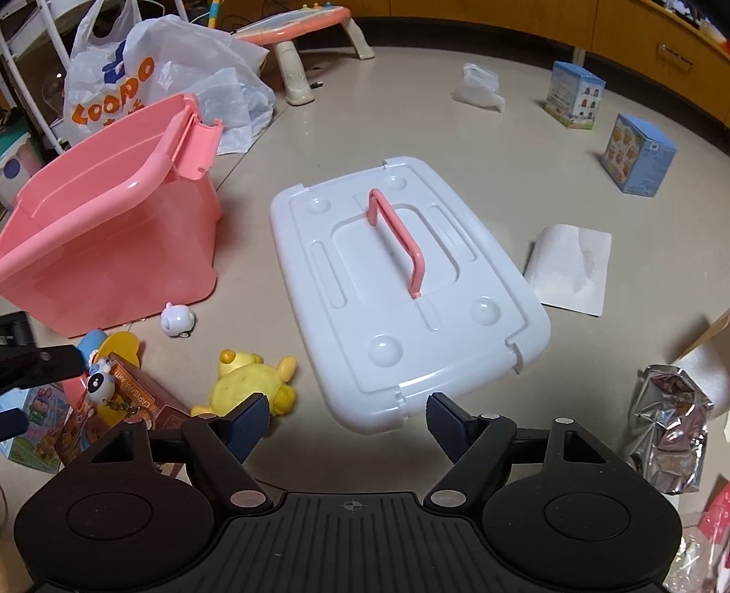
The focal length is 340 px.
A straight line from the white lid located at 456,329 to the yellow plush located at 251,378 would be 15.4cm long.
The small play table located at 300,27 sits 43.8cm from the camera.
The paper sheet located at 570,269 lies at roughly 26.3cm from the camera.
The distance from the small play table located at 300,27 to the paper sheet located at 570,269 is 58.2cm.
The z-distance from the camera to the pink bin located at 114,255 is 22.2cm.
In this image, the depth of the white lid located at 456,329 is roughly 25.1cm.
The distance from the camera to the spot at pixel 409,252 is 25.2cm.
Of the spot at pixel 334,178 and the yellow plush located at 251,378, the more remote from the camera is the spot at pixel 334,178.
